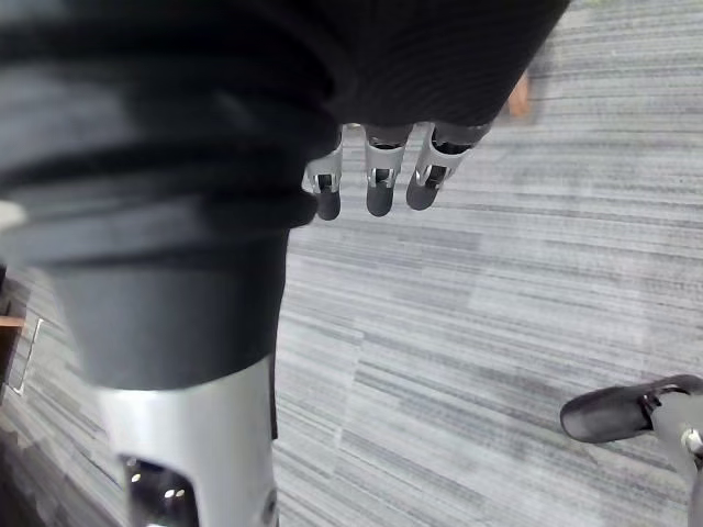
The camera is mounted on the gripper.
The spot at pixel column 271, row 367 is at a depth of 7.4 cm.
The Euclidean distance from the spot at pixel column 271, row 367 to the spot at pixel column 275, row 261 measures 2.5 cm.
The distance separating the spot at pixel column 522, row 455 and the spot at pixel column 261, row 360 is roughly 63.5 cm.
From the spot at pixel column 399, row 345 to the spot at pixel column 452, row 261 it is 19.9 cm.
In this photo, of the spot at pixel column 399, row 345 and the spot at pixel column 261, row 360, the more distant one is the spot at pixel column 399, row 345.
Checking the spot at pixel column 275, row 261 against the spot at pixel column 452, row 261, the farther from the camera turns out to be the spot at pixel column 452, row 261.
